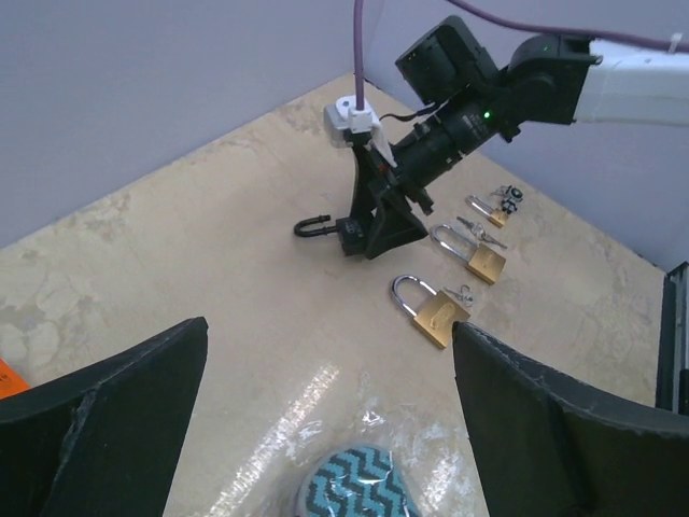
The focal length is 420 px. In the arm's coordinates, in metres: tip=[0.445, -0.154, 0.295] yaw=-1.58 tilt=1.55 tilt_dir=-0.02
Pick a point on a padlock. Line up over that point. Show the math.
Padlock: pixel (436, 317)
Spot straight below the gripper: (261, 496)
Error right in the picture ≈ 0.184 m
Error up in the picture ≈ 0.200 m
Picture right, in the arm's axes = (cos(yaw), sin(yaw)) = (cos(-1.58), sin(-1.58)) = (-0.009, -1.000)
Picture up, in the arm's axes = (-sin(yaw), cos(yaw)) = (1.000, -0.009)
Move = error right × picture right + error up × picture up = 0.184 × (-0.009, -1.000) + 0.200 × (1.000, -0.009) = (0.198, -0.186) m
Goal = tip + move = (0.445, -0.154) + (0.198, -0.186) = (0.643, -0.340) m
Distance to move = √(0.198² + (-0.186)²) = 0.272 m
Lined up to begin with (within 0.02 m)? 0.272 ≥ 0.02, so no
